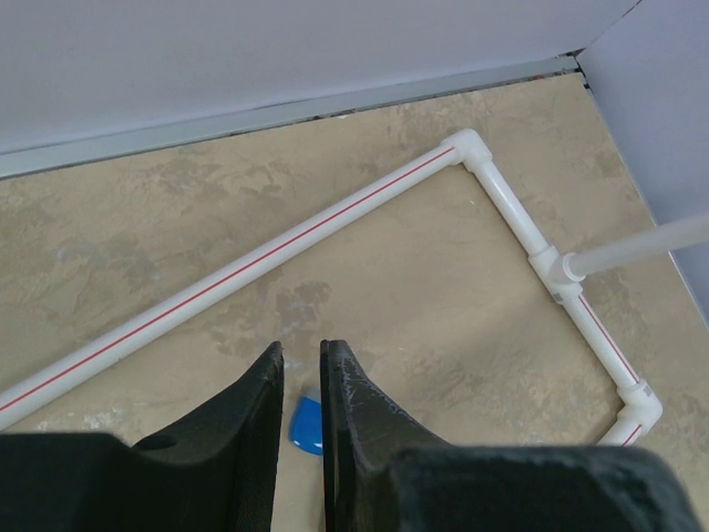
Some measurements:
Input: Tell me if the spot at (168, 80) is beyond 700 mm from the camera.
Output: No
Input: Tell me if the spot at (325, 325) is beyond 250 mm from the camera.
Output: Yes
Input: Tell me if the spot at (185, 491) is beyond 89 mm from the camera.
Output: No
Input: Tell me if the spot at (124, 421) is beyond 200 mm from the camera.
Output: Yes
